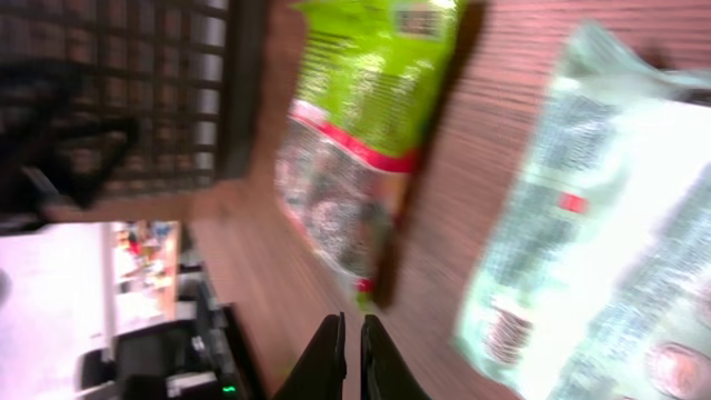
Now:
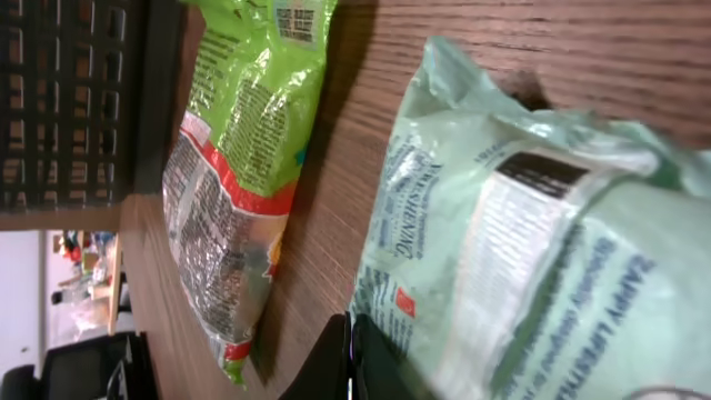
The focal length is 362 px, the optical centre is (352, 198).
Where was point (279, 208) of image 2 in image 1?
[406, 166]
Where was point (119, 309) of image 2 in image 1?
[178, 298]
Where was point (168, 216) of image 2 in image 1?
[286, 186]
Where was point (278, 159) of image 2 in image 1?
[408, 127]
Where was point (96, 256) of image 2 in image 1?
[157, 248]
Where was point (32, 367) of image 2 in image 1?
[99, 352]
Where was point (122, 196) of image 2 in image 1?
[215, 182]
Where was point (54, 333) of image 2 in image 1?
[121, 321]
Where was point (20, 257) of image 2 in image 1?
[86, 250]
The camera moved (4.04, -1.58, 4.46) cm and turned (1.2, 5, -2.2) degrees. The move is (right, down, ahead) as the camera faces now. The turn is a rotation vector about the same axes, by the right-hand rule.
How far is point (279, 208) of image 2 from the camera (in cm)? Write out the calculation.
Match in image 1: (406, 166)
Lens distortion: small
Without the rotation = (406, 166) rotated by (-1.2, -5, 2.2) degrees = (375, 175)
Disparity in x = 375 - 279 = 96 px
Pixels from centre = 375 - 352 = 23 px
Depth = (focal length * move right - pixels from centre * move ahead) / disparity = (362 * 4.04 - 23 * 4.46) / 96 = (1462.48 - 102.58) / 96 = 1359.9 / 96 = 14.2 cm
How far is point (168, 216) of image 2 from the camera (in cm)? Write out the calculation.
Match in image 1: (286, 186)
Lens distortion: small
Without the rotation = (286, 186) rotated by (-1.2, -5, 2.2) degrees = (253, 190)
Disparity in x = 253 - 168 = 85 px
Pixels from centre = 253 - 352 = -99 px
Depth = (focal length * move right - pixels from centre * move ahead) / disparity = (362 * 4.04 - (-99) * 4.46) / 85 = (1462.48 - (-441.54)) / 85 = 1904.02 / 85 = 22.4 cm
